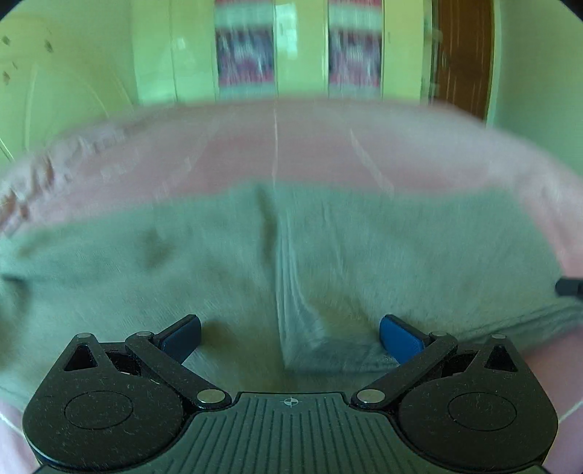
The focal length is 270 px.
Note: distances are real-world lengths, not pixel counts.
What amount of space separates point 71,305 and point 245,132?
19.76 inches

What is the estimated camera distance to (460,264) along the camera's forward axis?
197mm

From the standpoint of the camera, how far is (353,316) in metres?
0.163

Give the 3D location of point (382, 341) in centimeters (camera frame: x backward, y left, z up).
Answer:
(-13.5, -4.8, -4.6)

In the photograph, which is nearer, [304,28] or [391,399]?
[391,399]

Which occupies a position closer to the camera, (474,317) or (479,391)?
(479,391)

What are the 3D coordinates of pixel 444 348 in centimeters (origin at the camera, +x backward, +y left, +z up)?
(-8.2, -5.4, -3.3)

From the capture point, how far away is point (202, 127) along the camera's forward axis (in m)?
0.618

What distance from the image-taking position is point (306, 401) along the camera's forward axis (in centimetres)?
6.2

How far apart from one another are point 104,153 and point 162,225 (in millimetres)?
518

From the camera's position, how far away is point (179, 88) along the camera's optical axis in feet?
4.985

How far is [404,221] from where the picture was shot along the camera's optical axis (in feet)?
0.782

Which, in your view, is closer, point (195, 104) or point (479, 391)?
point (479, 391)

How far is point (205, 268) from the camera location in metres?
0.198

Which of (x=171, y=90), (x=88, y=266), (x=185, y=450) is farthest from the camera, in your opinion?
(x=171, y=90)

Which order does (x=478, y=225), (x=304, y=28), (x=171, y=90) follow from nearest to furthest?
(x=478, y=225) → (x=304, y=28) → (x=171, y=90)

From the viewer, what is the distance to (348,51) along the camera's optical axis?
4.799 ft

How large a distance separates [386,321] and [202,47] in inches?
77.40

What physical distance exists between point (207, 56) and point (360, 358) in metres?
1.954

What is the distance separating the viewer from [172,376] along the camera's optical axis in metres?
0.068

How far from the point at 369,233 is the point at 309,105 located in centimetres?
81.4

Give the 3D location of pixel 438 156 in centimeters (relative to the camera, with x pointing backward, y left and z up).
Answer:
(-46.4, -29.1, 19.2)

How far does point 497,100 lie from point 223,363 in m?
3.371
